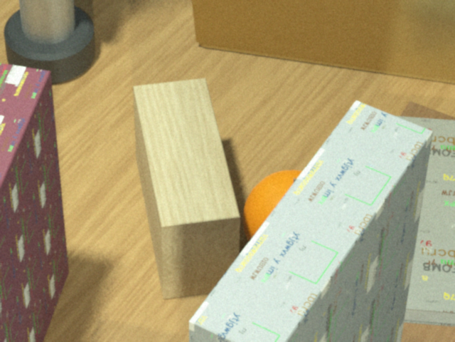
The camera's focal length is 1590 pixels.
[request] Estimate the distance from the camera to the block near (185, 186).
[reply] about 121 cm
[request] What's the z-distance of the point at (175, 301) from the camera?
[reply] about 124 cm
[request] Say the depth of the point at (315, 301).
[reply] about 87 cm
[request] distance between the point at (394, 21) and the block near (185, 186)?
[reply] about 26 cm
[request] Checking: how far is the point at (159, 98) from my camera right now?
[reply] about 128 cm
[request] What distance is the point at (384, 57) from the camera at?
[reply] about 140 cm
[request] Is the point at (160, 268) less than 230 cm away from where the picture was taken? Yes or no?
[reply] yes
